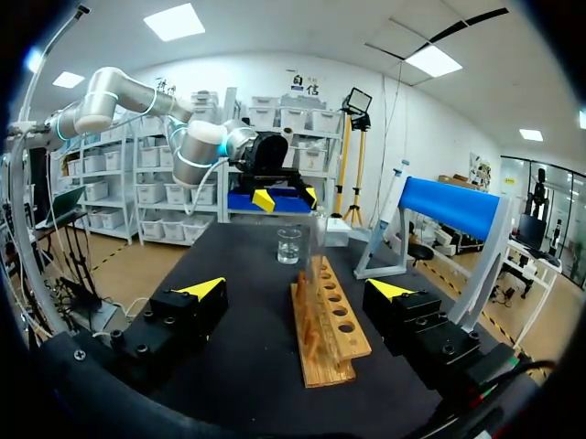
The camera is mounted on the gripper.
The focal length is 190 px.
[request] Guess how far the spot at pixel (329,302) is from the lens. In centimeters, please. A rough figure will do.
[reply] about 25 centimeters
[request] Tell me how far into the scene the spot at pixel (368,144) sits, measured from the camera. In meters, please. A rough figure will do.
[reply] about 2.42 meters
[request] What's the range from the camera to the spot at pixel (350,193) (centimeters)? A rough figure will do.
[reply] about 252 centimeters
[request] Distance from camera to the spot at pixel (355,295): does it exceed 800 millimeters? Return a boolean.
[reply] false
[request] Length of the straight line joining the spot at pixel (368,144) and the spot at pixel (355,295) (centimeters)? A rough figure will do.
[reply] about 248 centimeters
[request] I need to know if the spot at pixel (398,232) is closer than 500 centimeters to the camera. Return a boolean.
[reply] true
